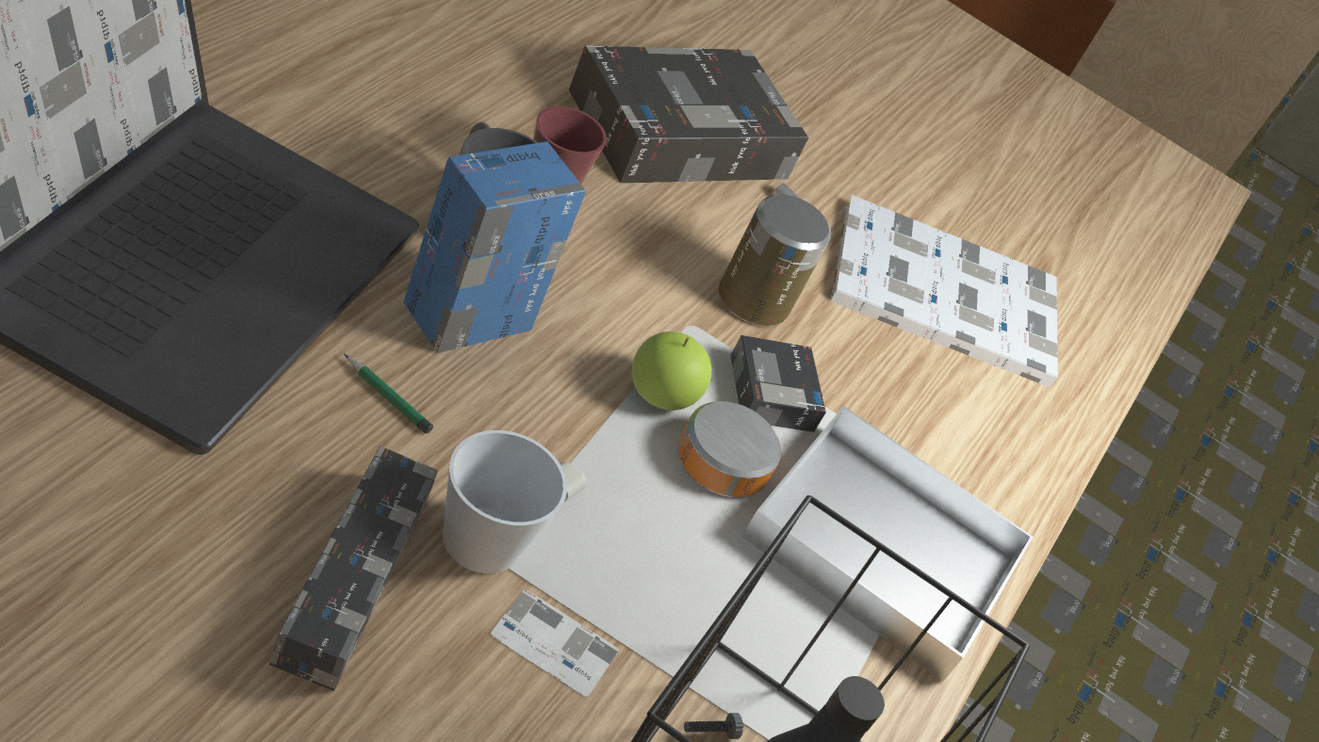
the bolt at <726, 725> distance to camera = 3.8 ft
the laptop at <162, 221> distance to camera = 4.3 ft
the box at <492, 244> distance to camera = 4.2 ft
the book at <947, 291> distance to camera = 5.3 ft
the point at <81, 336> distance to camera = 4.0 ft
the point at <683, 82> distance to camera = 5.4 ft
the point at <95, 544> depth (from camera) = 3.6 ft
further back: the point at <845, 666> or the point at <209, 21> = the point at <209, 21>
